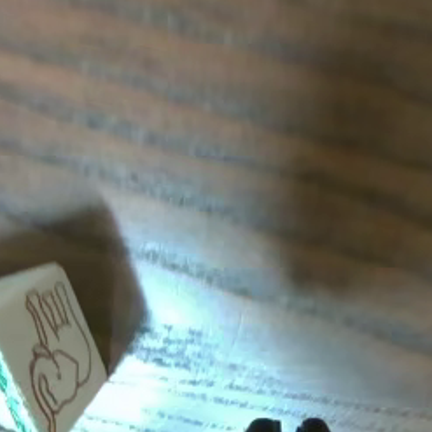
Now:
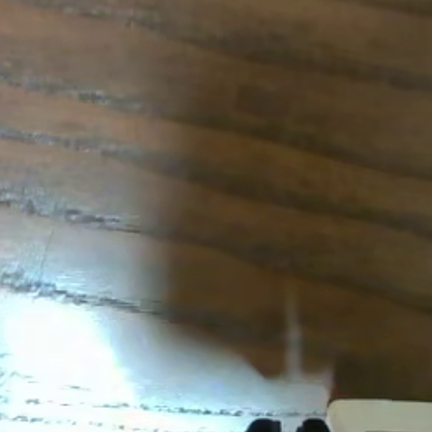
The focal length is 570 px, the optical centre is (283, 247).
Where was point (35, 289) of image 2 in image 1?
[247, 292]
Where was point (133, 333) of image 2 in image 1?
[321, 336]
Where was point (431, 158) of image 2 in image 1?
out of view
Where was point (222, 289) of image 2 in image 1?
[405, 306]
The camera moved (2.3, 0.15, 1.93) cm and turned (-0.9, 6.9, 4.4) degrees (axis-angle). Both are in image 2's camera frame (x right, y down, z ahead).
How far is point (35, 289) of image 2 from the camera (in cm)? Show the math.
In image 1: (247, 292)
Lens distortion: small
With the camera's turn undone = (247, 292) rotated by (0.9, -6.9, -4.4) degrees = (181, 289)
Disparity in x = 181 - 35 = 146 px
Pixels from centre = 181 - 283 = -102 px
Depth = (focal length × move right - pixels from centre × move ahead) / disparity = (570 × 2.3 - (-102) × 1.93) / 146 = (1311 - (-196.86)) / 146 = 1507.86 / 146 = 10.3 cm
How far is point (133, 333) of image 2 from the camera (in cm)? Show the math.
In image 1: (321, 336)
Lens distortion: small
With the camera's turn undone = (321, 336) rotated by (0.9, -6.9, -4.4) degrees = (259, 326)
Disparity in x = 259 - 133 = 126 px
Pixels from centre = 259 - 283 = -24 px
Depth = (focal length × move right - pixels from centre × move ahead) / disparity = (570 × 2.3 - (-24) × 1.93) / 126 = (1311 - (-46.32)) / 126 = 1357.32 / 126 = 10.8 cm
